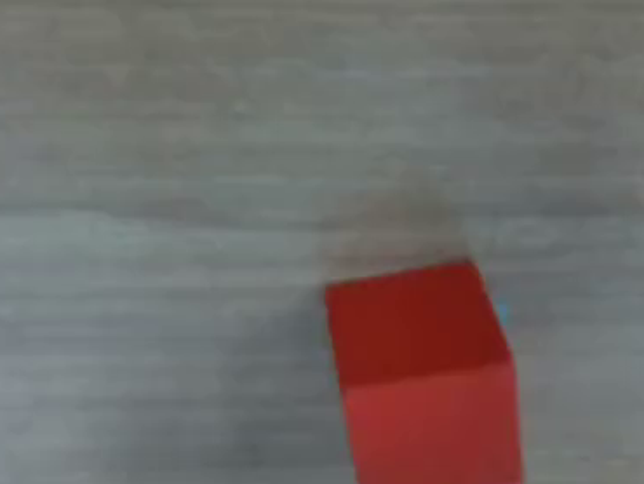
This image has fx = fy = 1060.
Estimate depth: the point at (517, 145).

16.5 cm.

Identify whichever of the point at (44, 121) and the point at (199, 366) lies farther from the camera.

The point at (199, 366).

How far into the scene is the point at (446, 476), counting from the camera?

16.7 cm.

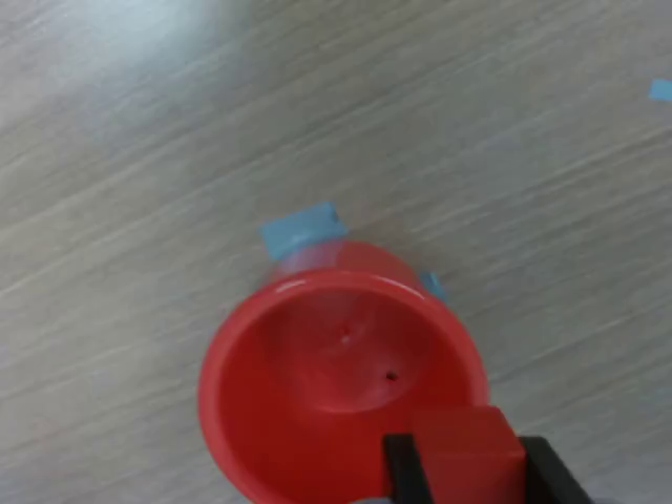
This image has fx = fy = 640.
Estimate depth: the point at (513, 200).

26.7 cm.

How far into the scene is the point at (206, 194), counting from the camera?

26.8 cm.

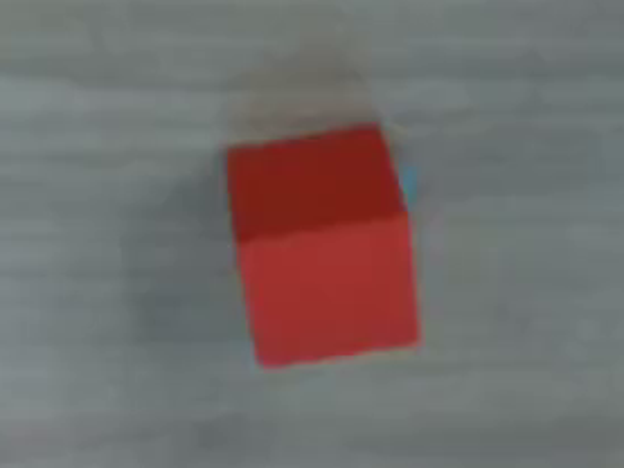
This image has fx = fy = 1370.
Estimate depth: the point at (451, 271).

23.9 cm.

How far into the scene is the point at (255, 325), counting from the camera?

20.7 cm.

